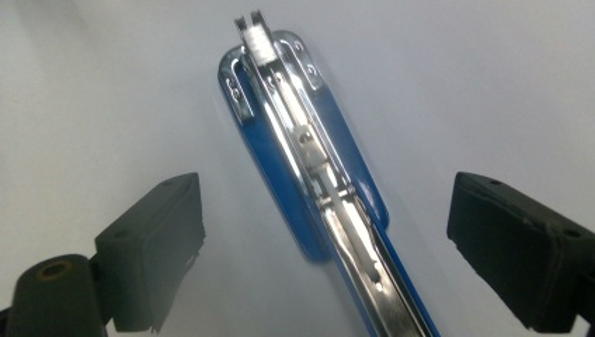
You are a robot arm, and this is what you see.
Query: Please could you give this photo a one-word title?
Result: Stapler
Query: Is point <112, 32> or the bare metal staple channel at pixel <302, 141> the nearer one? Use a full sentence.
Result: Pretty sure it's the bare metal staple channel at pixel <302, 141>.
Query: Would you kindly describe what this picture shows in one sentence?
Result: A blue and silver metal stapler lies opened out on a plain pale surface, with the dark fingers of a gripper on either side of it.
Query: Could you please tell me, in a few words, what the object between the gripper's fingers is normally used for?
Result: Fastening sheets of paper together
